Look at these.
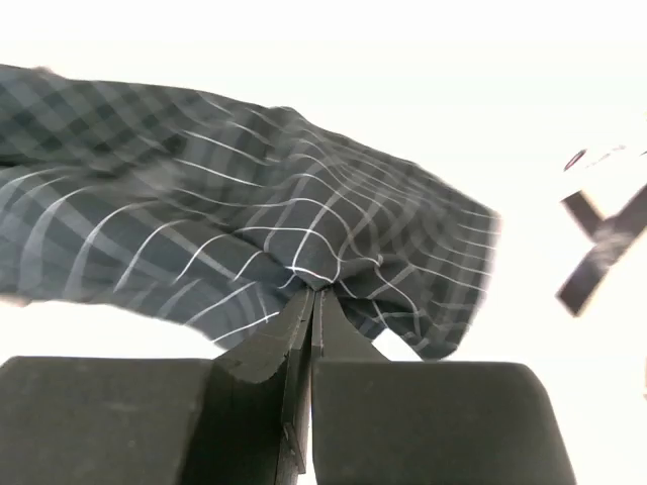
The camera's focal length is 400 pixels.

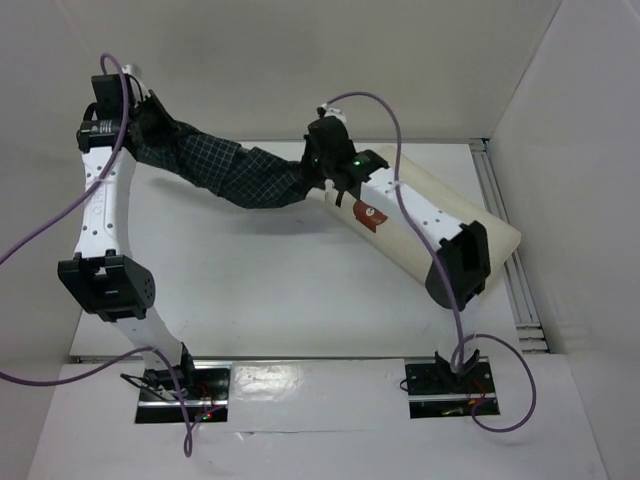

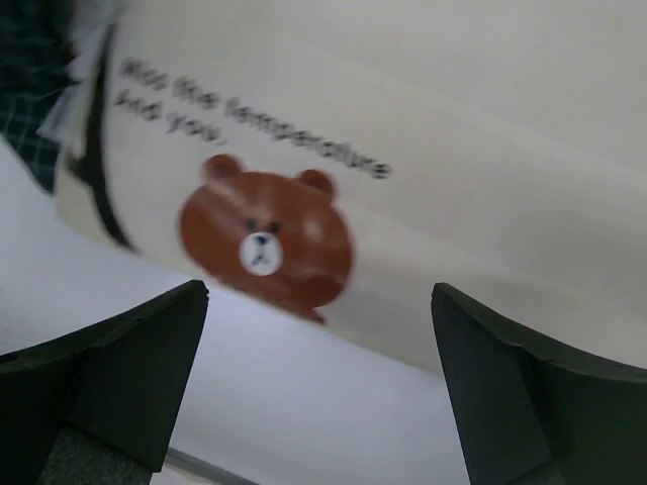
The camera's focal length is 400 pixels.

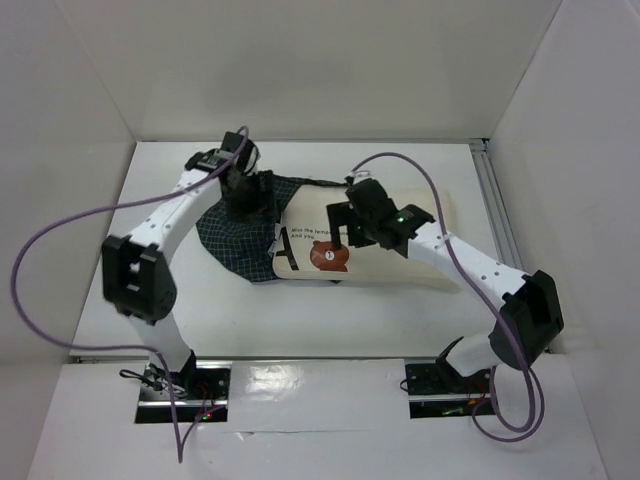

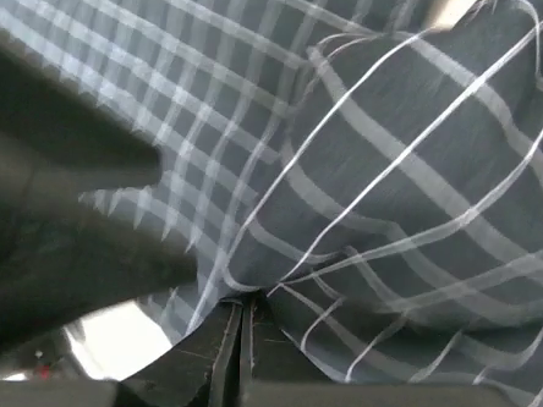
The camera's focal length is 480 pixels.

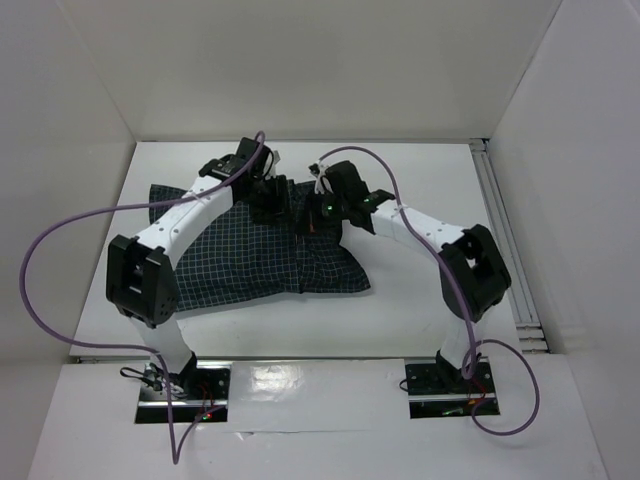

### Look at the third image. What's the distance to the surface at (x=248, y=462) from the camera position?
About 33.6 centimetres.

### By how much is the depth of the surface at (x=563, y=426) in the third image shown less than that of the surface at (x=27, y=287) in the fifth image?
4.3 centimetres.

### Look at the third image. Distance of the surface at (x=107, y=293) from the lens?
About 32.7 centimetres.

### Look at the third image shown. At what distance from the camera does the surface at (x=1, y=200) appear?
About 32.5 centimetres.

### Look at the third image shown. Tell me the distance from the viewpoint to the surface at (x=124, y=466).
About 9.3 centimetres.

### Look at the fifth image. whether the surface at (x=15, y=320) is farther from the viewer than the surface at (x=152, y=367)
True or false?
True.

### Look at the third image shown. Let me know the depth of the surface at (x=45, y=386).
About 6.8 centimetres.

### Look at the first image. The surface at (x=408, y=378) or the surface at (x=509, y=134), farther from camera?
The surface at (x=509, y=134).

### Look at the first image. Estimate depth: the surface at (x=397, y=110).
About 36.5 centimetres.

